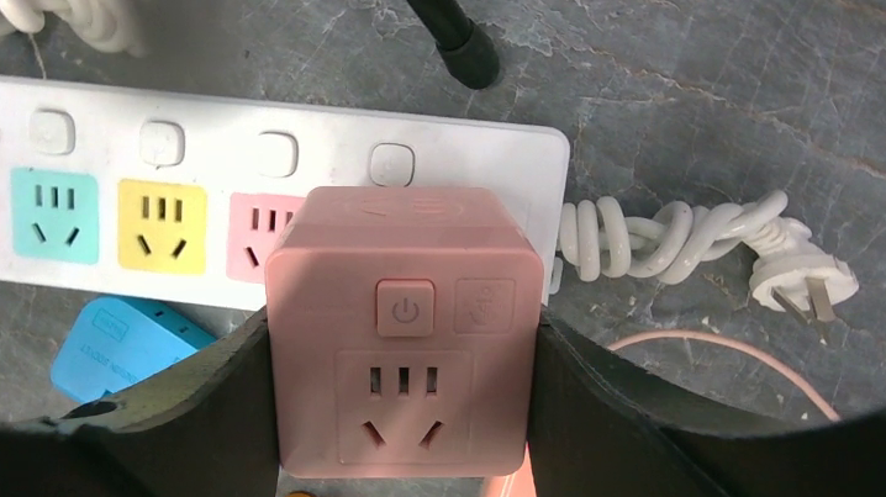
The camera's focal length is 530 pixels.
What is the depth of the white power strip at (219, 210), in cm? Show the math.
Physical span ≈ 7.6 cm
Opposite edges: (211, 305), (230, 99)
Span in pixels = √((230 - 211)² + (305 - 99)²) = 207 px
Distance from the camera = focal length × physical span / span in pixels = 530 × 7.6 / 207 = 19.5 cm
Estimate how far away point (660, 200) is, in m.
0.211
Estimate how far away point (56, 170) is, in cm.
19.6
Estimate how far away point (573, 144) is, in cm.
21.0
